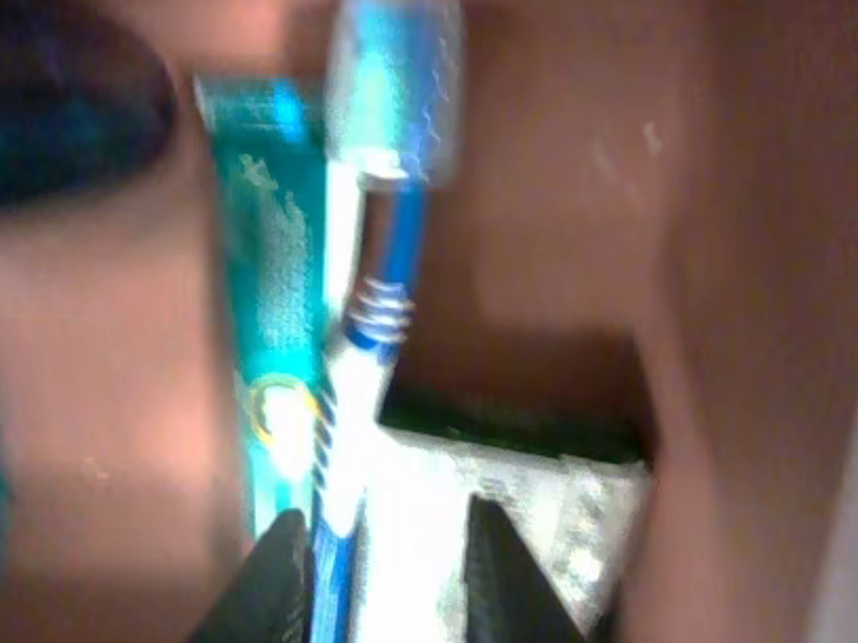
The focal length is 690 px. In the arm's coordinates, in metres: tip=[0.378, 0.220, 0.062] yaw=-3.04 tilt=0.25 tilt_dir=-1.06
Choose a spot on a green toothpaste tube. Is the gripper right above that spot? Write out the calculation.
Green toothpaste tube: at (262, 110)
Spot straight below the gripper: (384, 419)
Error right in the image ≈ -0.029 m
Error up in the image ≈ 0.062 m
Image right, in the arm's axes = (cos(yaw), sin(yaw)) = (cos(-3.04), sin(-3.04)) = (-0.995, -0.101)
Image up, in the arm's axes = (-sin(yaw), cos(yaw)) = (0.101, -0.995)
Move = error right * image right + error up * image up = -0.029 * (-0.995, -0.101) + 0.062 * (0.101, -0.995) = (0.035, -0.059) m
Goal = tip + move = (0.378, 0.220) + (0.035, -0.059) = (0.413, 0.161) m
Distance to move = sqrt(0.035^2 + (-0.059)^2) = 0.069 m
Lined up (within 0.02 m)? 0.069 >= 0.02, so no
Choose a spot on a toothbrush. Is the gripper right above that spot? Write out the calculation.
Toothbrush: at (397, 51)
Spot straight below the gripper: (384, 419)
Error right in the image ≈ 0.001 m
Error up in the image ≈ 0.072 m
Image right, in the arm's axes = (cos(yaw), sin(yaw)) = (cos(-3.04), sin(-3.04)) = (-0.995, -0.101)
Image up, in the arm's axes = (-sin(yaw), cos(yaw)) = (0.101, -0.995)
Move = error right * image right + error up * image up = 0.001 * (-0.995, -0.101) + 0.072 * (0.101, -0.995) = (0.006, -0.072) m
Goal = tip + move = (0.378, 0.220) + (0.006, -0.072) = (0.384, 0.148) m
Distance to move = sqrt(0.006^2 + (-0.072)^2) = 0.072 m
Lined up (within 0.02 m)? 0.072 >= 0.02, so no
